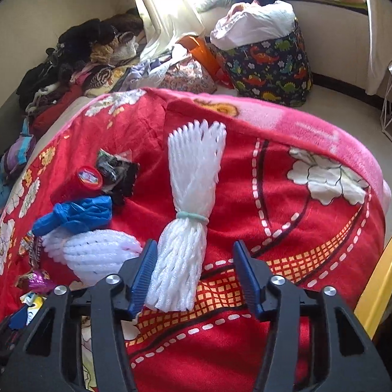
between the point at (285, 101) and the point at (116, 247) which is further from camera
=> the point at (285, 101)
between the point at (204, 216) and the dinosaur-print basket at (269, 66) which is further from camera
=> the dinosaur-print basket at (269, 66)
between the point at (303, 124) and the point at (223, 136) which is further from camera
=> the point at (303, 124)
